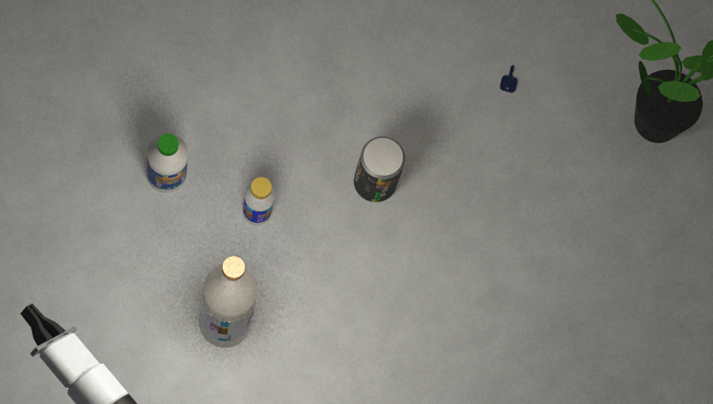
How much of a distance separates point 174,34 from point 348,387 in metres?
0.609

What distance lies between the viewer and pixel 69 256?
358.9cm

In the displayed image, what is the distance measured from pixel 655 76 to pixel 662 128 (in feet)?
0.274

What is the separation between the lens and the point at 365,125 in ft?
12.115

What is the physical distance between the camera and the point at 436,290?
3.625 m

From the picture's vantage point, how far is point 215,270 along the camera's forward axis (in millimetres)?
3393

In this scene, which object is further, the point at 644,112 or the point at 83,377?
the point at 644,112

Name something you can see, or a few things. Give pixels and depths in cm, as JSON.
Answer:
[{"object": "can", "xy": [379, 168], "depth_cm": 354.5}, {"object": "key", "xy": [509, 82], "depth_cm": 373.2}]

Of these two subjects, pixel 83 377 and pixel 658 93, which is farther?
pixel 658 93

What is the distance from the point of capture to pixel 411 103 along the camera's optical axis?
3710 mm

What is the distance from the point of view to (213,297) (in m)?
3.378

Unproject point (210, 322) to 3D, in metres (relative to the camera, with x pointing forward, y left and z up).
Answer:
(3.464, 0.208, -0.172)

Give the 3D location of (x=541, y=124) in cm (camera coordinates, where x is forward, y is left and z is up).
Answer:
(372.0, -28.3, 11.9)

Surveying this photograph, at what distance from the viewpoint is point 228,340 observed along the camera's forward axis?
11.572 feet

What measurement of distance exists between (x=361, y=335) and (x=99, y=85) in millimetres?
551

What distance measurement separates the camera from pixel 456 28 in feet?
12.318

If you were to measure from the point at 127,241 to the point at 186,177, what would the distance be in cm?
13.4

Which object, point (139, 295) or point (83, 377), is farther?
point (139, 295)
